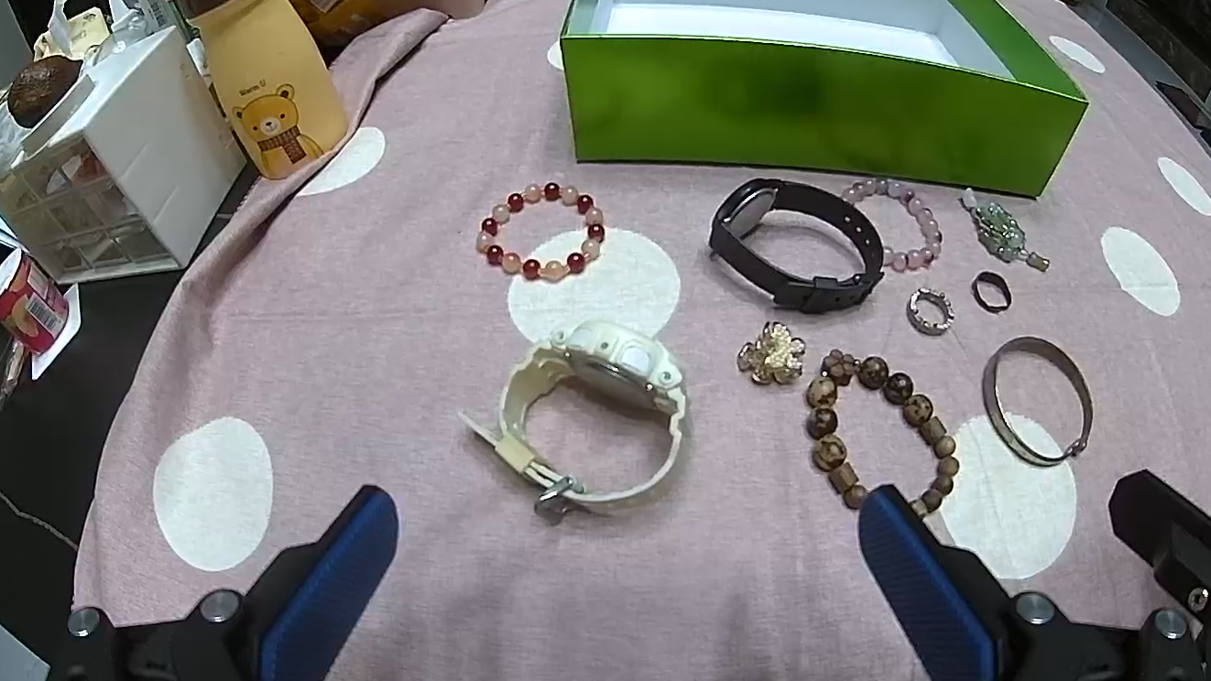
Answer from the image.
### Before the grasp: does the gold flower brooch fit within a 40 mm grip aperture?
yep

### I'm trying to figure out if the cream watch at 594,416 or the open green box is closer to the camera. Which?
the cream watch

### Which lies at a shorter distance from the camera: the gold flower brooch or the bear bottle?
the gold flower brooch

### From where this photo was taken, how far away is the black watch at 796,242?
approx. 248 mm

